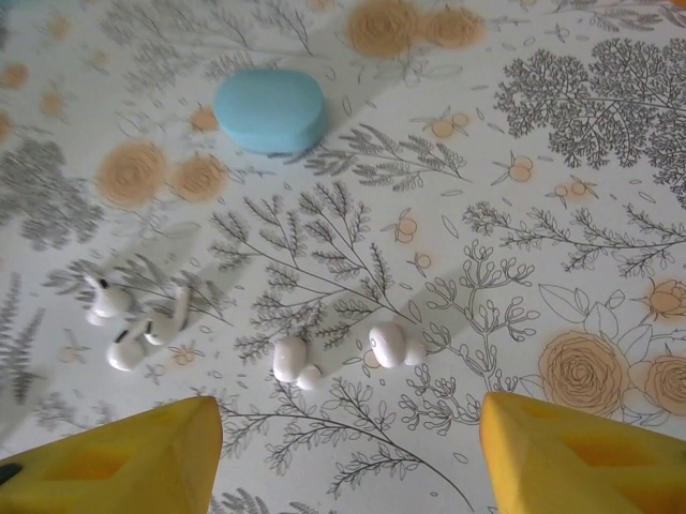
To point right at the blue pebble case at pixel [270, 110], I need to shift 4 centimeters left and 5 centimeters up.
The forward offset of the blue pebble case at pixel [270, 110] from the gripper's fingertips along the tool axis is 16 centimeters.
